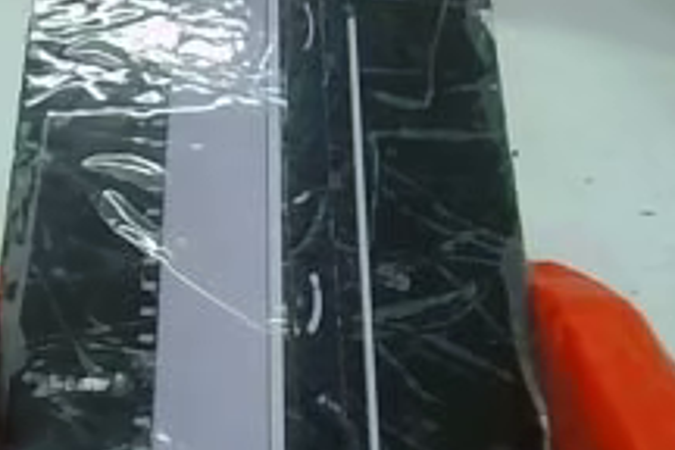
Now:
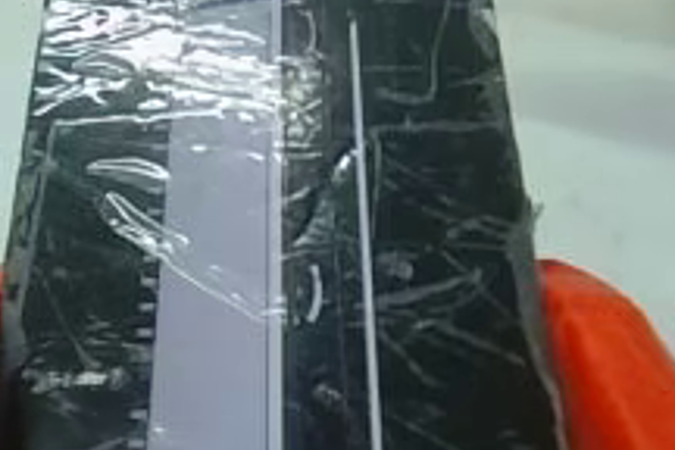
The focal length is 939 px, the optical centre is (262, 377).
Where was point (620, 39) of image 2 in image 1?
out of view
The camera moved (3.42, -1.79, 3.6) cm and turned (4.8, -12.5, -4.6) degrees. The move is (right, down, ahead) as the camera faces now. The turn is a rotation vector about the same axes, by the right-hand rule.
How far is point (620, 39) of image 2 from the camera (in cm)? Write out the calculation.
Same point in image 1: out of view, so can't triangulate
Depth ≈ 25.1 cm
